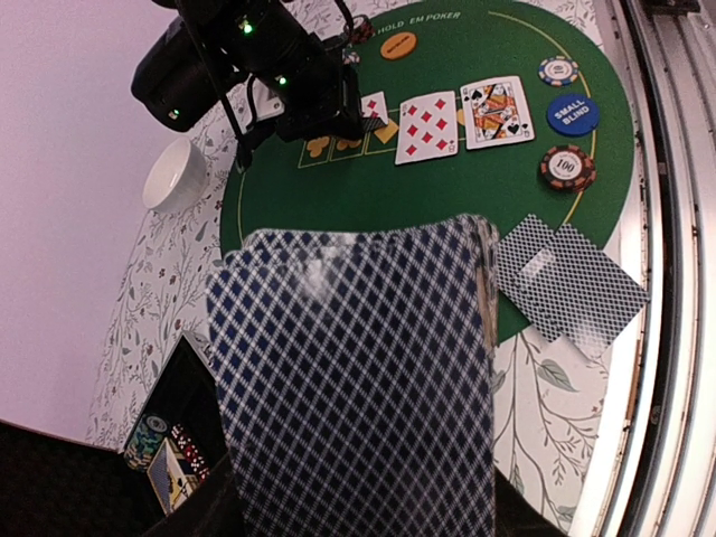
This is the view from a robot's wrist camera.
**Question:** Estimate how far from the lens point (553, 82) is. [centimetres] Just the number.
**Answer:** 29.5

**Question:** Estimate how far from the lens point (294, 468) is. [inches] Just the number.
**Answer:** 2.5

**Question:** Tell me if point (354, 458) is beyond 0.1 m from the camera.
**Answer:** No

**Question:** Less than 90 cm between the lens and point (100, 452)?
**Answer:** Yes

